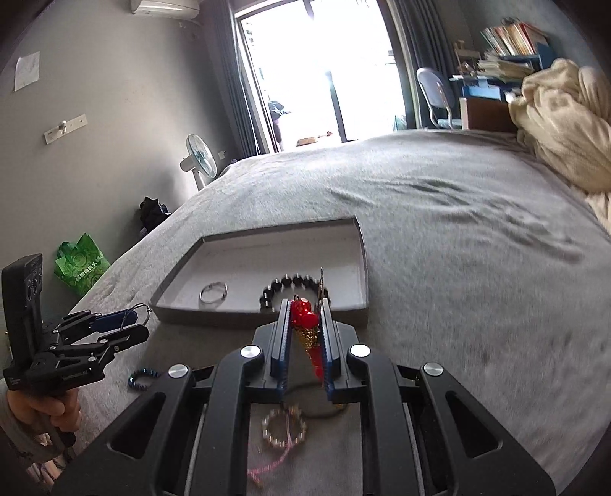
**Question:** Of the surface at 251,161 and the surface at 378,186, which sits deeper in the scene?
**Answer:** surface at 251,161

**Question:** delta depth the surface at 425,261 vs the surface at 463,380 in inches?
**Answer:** 5.4

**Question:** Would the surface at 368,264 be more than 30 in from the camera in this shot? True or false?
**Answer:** false

